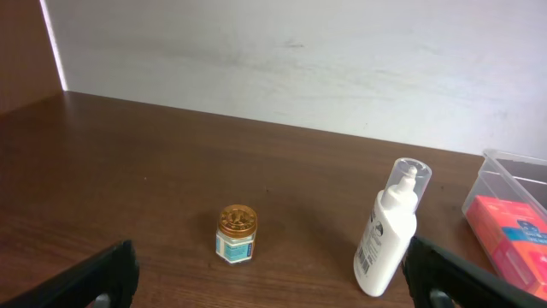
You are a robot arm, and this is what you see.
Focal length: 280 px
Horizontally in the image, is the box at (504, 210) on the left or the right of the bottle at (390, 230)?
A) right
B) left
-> A
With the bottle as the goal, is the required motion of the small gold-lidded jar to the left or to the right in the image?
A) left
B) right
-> B
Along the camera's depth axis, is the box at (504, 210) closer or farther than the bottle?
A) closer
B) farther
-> B
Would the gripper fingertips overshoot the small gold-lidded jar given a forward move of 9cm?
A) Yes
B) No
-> B
